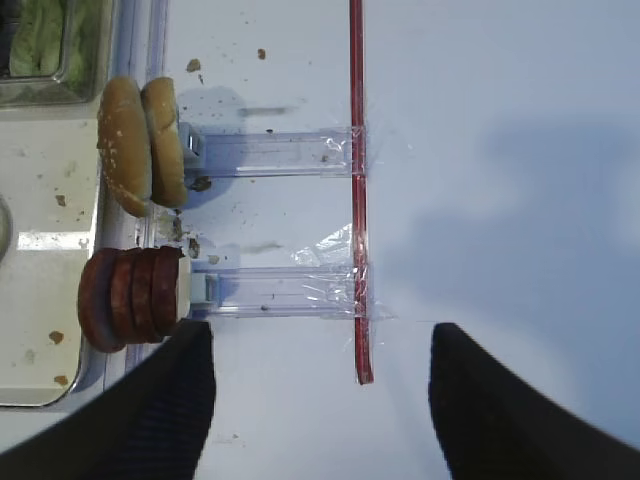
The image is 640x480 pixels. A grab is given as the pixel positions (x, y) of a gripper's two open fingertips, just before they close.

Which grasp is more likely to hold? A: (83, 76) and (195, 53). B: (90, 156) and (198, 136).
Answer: B

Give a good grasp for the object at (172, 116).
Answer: [[86, 155], [203, 138]]

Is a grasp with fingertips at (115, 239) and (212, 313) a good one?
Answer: Yes

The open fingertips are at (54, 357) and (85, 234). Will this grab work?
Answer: No

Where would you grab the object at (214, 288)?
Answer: [[119, 233], [180, 338]]

